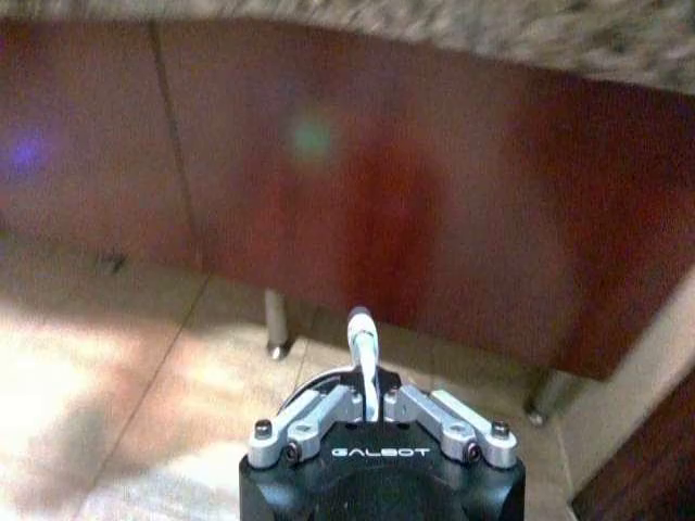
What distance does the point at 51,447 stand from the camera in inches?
26.02

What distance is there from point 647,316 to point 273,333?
0.686 metres

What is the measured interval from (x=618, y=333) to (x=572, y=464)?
0.272 metres

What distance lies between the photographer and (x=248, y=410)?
0.746 metres

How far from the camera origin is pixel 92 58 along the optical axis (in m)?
0.511

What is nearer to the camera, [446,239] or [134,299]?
[446,239]

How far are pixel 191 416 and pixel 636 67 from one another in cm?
79.1

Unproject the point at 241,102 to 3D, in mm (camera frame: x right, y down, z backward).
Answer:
(-152, -174, -494)

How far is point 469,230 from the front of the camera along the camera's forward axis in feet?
1.706

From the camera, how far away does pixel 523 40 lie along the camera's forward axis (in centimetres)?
28.1

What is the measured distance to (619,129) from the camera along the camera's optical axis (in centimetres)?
40.7

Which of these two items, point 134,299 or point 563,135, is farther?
point 134,299

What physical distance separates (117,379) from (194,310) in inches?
7.69

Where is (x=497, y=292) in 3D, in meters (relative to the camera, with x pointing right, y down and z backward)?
(0.240, 0.030, -0.571)

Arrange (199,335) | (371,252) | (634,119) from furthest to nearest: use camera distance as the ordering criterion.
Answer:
(199,335), (371,252), (634,119)

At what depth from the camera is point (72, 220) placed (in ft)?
2.307

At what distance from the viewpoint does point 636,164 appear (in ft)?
1.388
